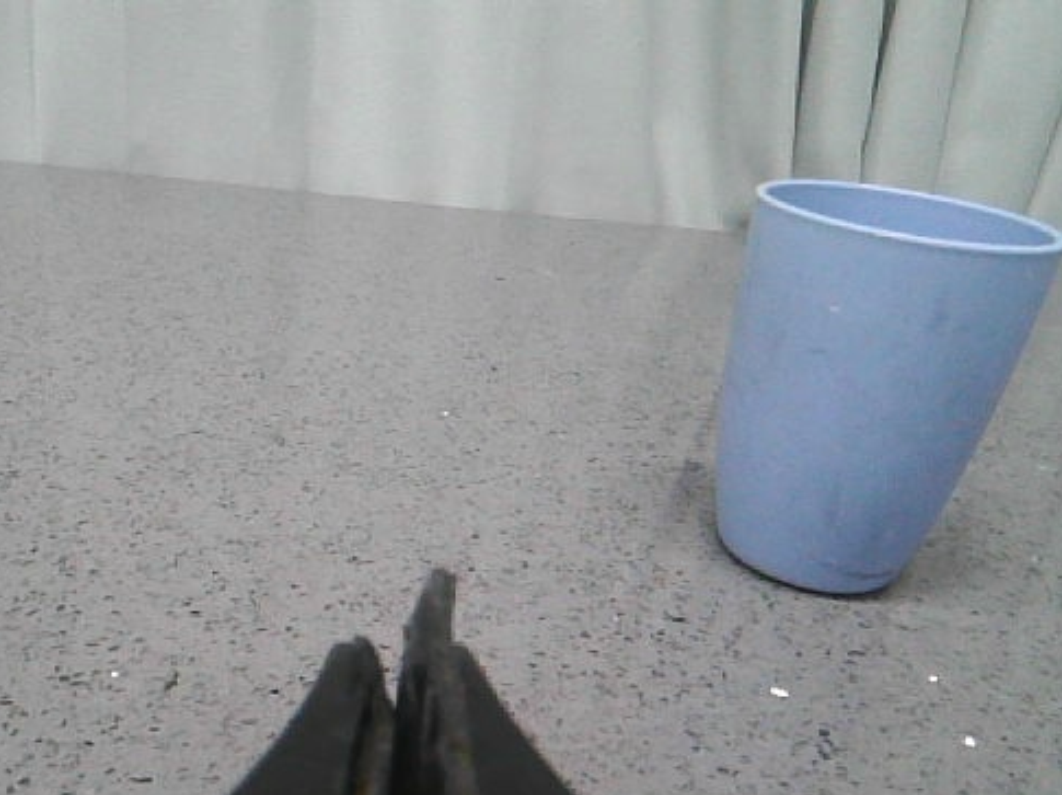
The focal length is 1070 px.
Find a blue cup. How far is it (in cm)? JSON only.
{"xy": [887, 305], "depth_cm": 26.3}
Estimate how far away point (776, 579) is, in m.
0.318
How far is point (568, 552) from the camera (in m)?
0.321
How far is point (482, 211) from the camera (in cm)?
76.3
